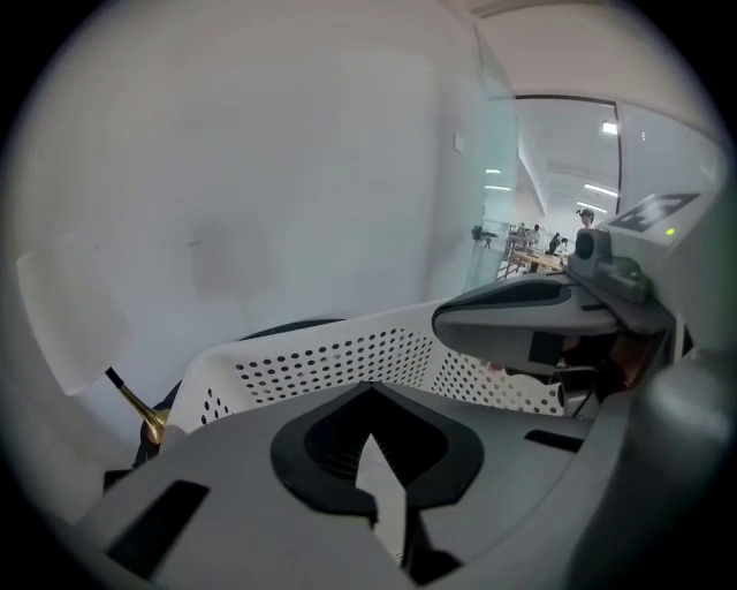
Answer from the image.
The camera sees the spot at pixel (423, 300) at a depth of 928 mm.
Of the spot at pixel (334, 347) and the spot at pixel (250, 332), the one sitting further away is the spot at pixel (250, 332).
From the spot at pixel (384, 160) to the spot at pixel (423, 300) it is 688 mm.
The spot at pixel (424, 163) lies at roughly 588 mm from the camera.
Looking through the camera, the spot at pixel (384, 160) is about 498 mm away.
The distance from the camera to the spot at pixel (475, 242) is 798 mm.
The actual distance between the spot at pixel (424, 163) and the spot at pixel (334, 347) is close to 765 mm.
